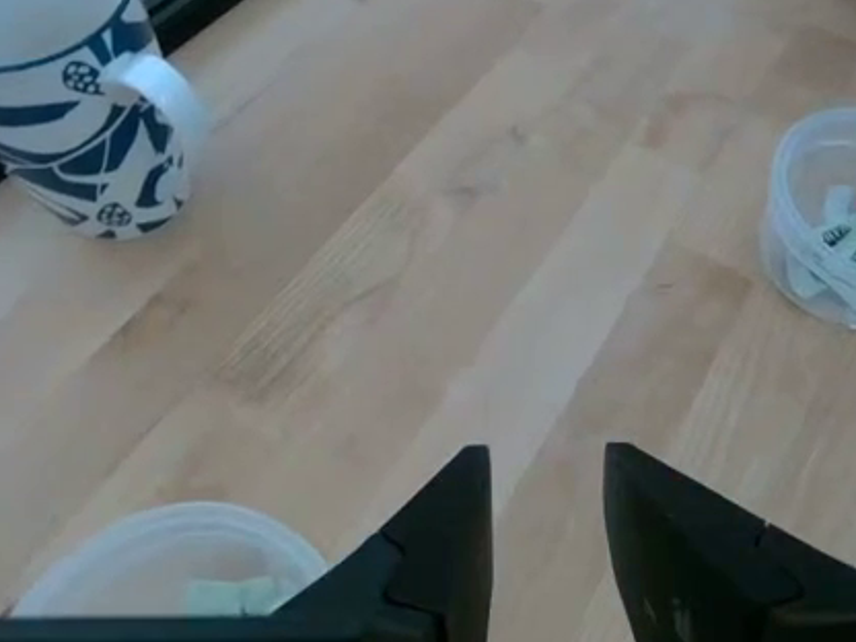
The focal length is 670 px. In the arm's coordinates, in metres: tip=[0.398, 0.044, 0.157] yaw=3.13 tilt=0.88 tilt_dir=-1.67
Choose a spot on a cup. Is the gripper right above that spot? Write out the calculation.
Cup: at (29, 46)
Going straight down, the gripper lands at: (465, 615)
Offset right in the picture ≈ -0.166 m
Offset up in the picture ≈ 0.174 m
Picture right, in the arm's axes = (cos(yaw), sin(yaw)) = (cos(3.13), sin(3.13)) = (-1.000, 0.012)
Picture up, in the arm's axes = (-sin(yaw), cos(yaw)) = (-0.012, -1.000)
Move = offset right × picture right + offset up × picture up = -0.166 × (-1.000, 0.012) + 0.174 × (-0.012, -1.000) = (0.164, -0.176) m
Goal = tip + move = (0.398, 0.044) + (0.164, -0.176) = (0.562, -0.132) m
Length of the move = √(0.164² + (-0.176)²) = 0.241 m
Lined up (within 0.02 m)? 0.241 ≥ 0.02, so no
